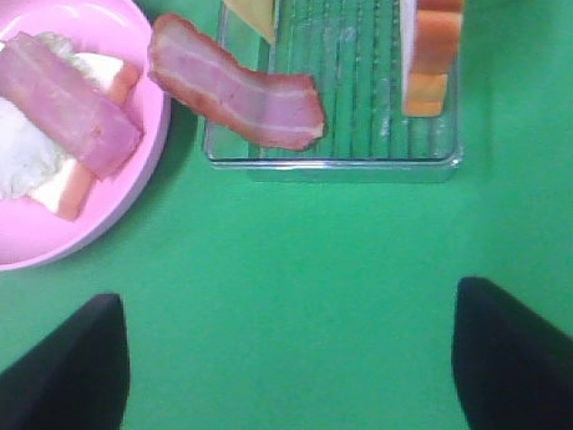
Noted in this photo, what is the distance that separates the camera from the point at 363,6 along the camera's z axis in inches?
15.19

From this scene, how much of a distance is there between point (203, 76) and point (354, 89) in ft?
0.312

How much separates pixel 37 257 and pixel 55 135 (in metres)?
0.077

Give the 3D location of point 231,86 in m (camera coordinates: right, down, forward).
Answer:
(-0.032, -0.073, 0.350)

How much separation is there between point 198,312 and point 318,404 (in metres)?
0.086

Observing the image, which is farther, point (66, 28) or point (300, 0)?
point (66, 28)

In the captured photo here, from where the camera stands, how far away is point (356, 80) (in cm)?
37.3

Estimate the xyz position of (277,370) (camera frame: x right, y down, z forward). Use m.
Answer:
(-0.005, 0.084, 0.345)

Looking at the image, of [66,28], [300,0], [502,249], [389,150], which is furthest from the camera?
[66,28]

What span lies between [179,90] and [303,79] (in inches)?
3.76

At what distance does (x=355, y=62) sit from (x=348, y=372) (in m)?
0.180

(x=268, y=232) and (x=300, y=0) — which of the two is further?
(x=300, y=0)

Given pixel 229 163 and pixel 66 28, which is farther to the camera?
pixel 66 28

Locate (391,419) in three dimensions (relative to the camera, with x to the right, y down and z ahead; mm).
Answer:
(53, 102, 323)

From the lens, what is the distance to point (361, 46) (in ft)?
1.242

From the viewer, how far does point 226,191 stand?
1.247 feet

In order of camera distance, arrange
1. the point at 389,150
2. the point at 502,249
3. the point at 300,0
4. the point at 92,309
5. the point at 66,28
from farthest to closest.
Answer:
the point at 66,28, the point at 300,0, the point at 389,150, the point at 502,249, the point at 92,309

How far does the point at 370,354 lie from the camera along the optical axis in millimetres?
333

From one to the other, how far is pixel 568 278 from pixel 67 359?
0.918ft

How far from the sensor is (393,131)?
35.7 centimetres

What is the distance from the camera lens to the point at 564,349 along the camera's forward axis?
0.092 m

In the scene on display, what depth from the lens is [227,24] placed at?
36.7 centimetres

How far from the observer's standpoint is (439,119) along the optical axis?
350 mm
